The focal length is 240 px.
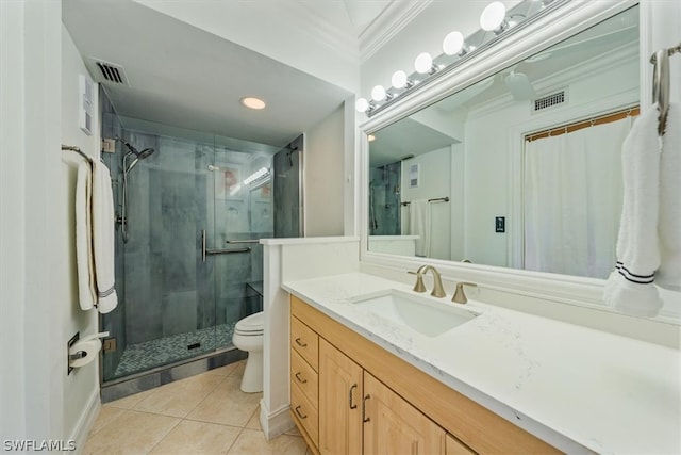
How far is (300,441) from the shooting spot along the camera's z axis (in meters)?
1.31

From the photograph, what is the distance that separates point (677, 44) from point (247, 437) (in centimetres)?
225

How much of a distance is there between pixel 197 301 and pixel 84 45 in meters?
2.16

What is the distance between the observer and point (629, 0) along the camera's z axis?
69cm

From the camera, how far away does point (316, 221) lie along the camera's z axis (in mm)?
2193

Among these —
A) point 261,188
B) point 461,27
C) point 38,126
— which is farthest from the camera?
point 261,188

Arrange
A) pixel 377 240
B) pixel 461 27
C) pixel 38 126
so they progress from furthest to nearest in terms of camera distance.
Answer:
pixel 377 240, pixel 461 27, pixel 38 126

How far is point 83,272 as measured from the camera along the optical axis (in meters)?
1.16

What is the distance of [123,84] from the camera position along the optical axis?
1.53 metres

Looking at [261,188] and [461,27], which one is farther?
[261,188]

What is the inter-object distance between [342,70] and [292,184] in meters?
1.24

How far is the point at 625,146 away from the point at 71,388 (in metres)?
2.27

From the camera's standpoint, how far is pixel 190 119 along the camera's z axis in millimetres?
2051

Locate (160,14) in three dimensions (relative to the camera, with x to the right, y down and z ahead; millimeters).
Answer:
(-784, -925, 1042)

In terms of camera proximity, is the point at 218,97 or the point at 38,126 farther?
the point at 218,97

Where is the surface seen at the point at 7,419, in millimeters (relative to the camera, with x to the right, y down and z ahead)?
(-561, 323, 404)

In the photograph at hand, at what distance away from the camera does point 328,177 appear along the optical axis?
80.2 inches

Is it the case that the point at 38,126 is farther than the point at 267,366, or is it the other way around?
the point at 267,366

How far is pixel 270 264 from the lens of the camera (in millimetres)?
1314

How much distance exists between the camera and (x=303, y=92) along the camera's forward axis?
5.41 feet

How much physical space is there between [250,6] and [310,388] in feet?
6.30

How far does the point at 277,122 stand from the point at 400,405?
214 centimetres

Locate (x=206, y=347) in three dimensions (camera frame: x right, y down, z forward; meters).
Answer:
(-1.19, 1.07, 2.14)
